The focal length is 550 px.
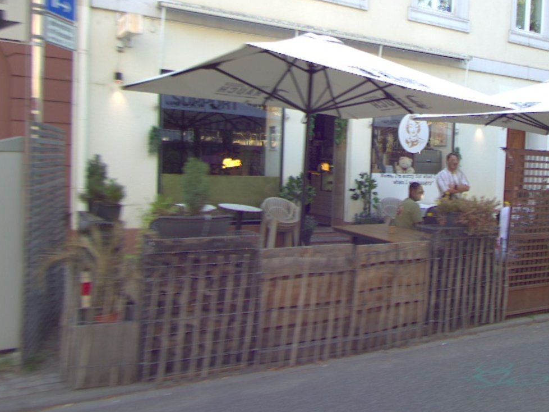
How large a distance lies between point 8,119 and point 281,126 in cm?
399

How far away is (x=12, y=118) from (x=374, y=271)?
17.5 ft

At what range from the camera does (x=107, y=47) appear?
26.5 ft

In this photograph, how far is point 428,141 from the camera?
38.0 feet

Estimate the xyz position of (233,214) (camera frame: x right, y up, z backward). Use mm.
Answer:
(-645, -123, -9136)

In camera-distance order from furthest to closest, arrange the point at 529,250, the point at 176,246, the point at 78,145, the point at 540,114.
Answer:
the point at 540,114 → the point at 78,145 → the point at 529,250 → the point at 176,246

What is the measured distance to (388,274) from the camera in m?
5.11

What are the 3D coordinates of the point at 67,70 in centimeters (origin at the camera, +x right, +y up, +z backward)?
(-279, 179, -785)

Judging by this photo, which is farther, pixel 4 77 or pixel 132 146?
pixel 132 146

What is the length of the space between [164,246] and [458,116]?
6958mm

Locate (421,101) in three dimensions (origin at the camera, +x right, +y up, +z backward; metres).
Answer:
(1.88, 1.28, -6.86)

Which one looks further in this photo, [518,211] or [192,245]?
[518,211]

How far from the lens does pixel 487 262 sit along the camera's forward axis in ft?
18.8

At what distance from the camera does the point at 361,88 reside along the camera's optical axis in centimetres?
629

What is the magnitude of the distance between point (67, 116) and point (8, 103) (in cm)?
70

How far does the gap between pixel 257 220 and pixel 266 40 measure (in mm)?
4614

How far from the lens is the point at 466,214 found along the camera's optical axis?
5411mm

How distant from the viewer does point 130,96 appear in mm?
8300

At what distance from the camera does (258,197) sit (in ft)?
30.6

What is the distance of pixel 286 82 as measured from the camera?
7.64 m

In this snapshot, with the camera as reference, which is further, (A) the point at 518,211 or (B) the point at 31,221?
(A) the point at 518,211

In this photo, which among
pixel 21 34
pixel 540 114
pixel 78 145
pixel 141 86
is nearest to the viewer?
pixel 21 34

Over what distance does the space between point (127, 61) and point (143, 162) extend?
1421 mm
